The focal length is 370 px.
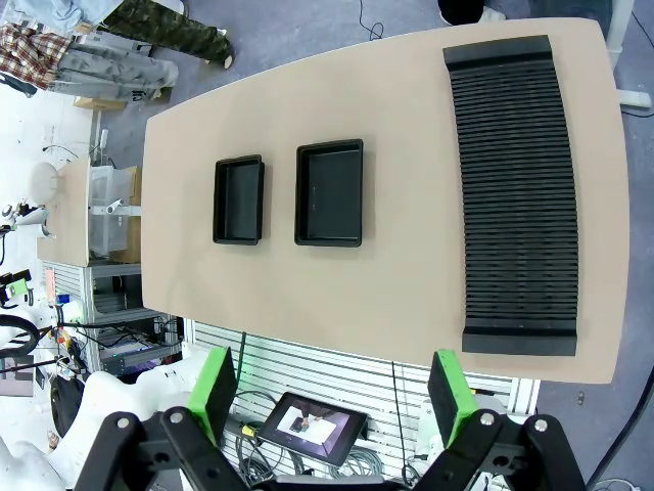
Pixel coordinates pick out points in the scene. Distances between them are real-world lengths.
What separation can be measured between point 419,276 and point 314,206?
0.797ft

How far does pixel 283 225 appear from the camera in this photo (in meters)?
0.743

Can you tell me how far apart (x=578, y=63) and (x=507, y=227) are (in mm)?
307

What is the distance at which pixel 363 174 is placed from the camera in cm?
64.4

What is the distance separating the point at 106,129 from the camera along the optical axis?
2935 mm

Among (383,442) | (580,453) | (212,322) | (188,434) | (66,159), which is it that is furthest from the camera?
(66,159)

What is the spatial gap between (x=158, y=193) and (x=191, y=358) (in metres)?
0.504

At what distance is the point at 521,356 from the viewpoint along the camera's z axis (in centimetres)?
50.5

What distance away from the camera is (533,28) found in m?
0.459

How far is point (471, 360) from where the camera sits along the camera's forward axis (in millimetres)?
554

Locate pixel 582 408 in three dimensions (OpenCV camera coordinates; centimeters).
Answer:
(103.7, 62.1, 112.9)

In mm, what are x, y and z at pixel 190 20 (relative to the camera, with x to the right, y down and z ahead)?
(-760, -1303, 1640)

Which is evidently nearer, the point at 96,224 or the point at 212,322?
the point at 212,322

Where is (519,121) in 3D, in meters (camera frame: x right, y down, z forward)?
(0.293, -0.204, 0.478)

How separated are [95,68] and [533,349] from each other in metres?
2.565

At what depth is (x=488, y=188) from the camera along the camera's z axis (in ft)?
1.683

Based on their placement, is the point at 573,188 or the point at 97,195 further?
the point at 97,195

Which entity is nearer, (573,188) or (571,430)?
(573,188)

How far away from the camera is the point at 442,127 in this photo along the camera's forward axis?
564 millimetres

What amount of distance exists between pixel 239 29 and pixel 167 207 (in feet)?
5.323

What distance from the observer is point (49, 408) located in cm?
219.7

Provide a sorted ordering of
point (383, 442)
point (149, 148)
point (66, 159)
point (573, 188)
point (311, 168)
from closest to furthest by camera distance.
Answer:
1. point (573, 188)
2. point (311, 168)
3. point (383, 442)
4. point (149, 148)
5. point (66, 159)

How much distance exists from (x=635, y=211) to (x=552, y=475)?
1.467 metres
